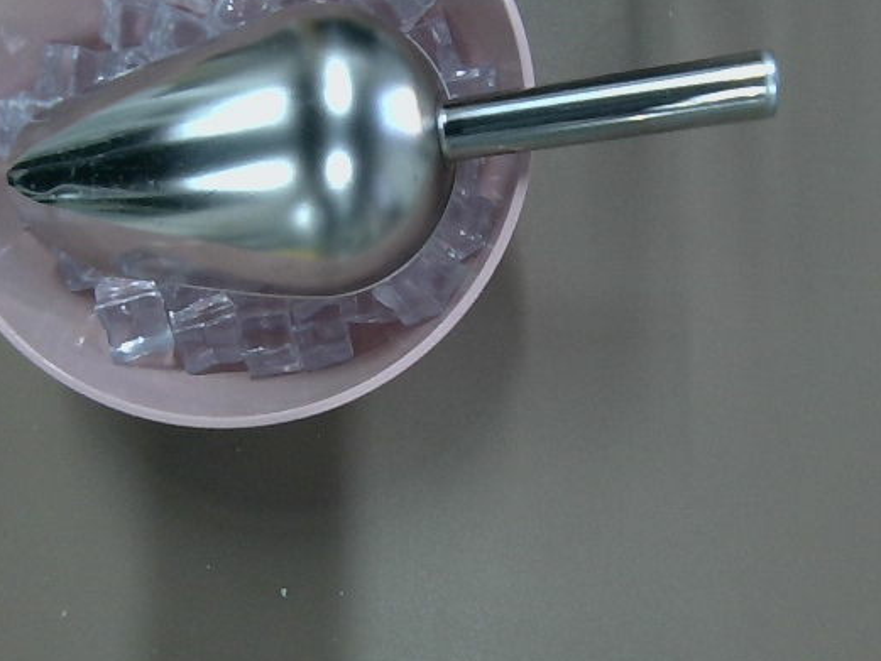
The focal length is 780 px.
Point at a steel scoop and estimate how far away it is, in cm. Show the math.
Position in the image: (278, 158)
Edges: (347, 11), (433, 226)
Span in the image = √((433 − 347)² + (226 − 11)²) = 232 px
True span ≈ 7.2 cm
Distance from the camera = focal length × true span ÷ span in the image = 780 × 7.2 ÷ 232 = 24.2 cm
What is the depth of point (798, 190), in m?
0.342
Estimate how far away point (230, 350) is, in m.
0.297
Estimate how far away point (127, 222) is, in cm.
25.9
